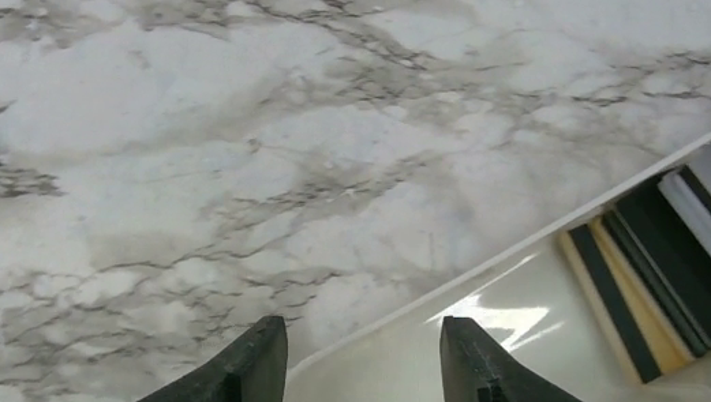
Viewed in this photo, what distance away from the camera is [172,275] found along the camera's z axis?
0.309 metres

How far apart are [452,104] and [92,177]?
196mm

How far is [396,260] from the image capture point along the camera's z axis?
309 millimetres

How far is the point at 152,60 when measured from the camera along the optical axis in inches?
13.19

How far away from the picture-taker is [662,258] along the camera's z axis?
0.285m

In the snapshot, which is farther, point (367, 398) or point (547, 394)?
point (367, 398)

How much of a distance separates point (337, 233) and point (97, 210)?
4.96 inches

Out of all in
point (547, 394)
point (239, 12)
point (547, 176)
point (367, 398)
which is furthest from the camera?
point (239, 12)

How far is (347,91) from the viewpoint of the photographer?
1.082ft

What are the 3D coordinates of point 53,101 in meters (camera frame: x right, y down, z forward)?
(-0.160, -0.052, 0.331)

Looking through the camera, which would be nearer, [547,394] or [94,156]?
[547,394]

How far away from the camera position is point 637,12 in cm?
33.8

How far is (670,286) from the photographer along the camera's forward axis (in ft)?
0.926

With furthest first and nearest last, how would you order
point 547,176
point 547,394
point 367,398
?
point 547,176 > point 367,398 > point 547,394

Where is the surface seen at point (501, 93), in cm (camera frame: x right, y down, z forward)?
(8.1, -5.9, 32.8)

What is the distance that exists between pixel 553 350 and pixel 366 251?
0.362 feet

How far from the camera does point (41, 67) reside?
33.5 cm

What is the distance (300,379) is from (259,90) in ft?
0.511

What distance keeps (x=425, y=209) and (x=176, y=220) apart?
13.0 centimetres

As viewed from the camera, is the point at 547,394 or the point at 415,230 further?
the point at 415,230

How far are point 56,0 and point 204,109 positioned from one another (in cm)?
10.3

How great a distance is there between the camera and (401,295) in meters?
0.305

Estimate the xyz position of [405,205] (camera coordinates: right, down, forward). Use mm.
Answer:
(27, 3, 315)
